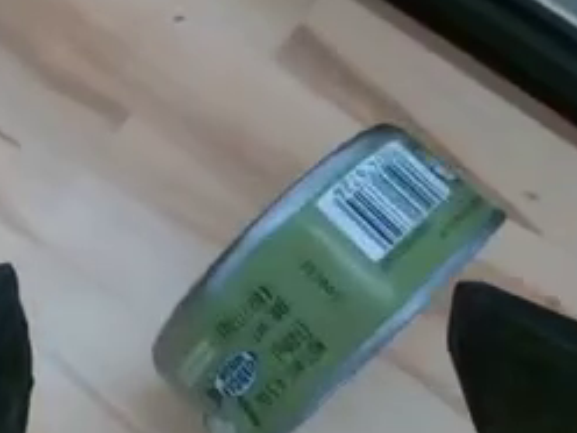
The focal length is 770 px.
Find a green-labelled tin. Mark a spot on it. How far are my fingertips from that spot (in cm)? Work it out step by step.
Where the fingertips would meet: at (257, 309), depth ≈ 10.9 cm
Green-labelled tin: at (322, 289), depth ≈ 14.4 cm
Ahead = object depth − fingertip depth = 14.4 − 10.9 = 3.5 cm
Right of the fingertips ≈ 1.6 cm
Down from the fingertips ≈ 0.2 cm
Distance = √(ahead² + right² + down²) = √(3.5² + 1.6² + 0.2²) = 3.9 cm
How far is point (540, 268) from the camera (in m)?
0.24
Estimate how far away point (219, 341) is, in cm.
15.0
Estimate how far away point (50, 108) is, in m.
0.24
